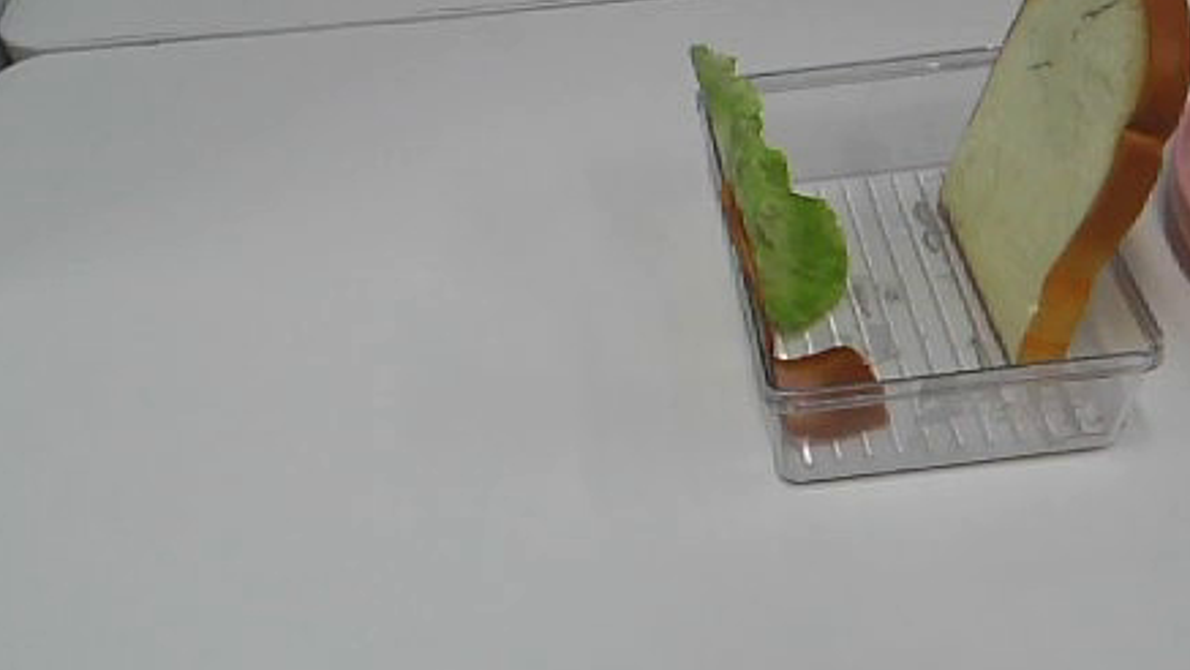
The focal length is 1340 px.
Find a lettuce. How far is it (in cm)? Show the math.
Location: (796, 232)
Opposite edges: (745, 80), (817, 317)
Span in pixels = √((817 − 745)² + (317 − 80)²) = 248 px
Physical span ≈ 9.1 cm
Distance = focal length × physical span / span in pixels = 1340 × 9.1 / 248 = 49.2 cm
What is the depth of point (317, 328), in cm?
53.9
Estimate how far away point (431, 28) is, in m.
0.684
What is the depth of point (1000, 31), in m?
0.662
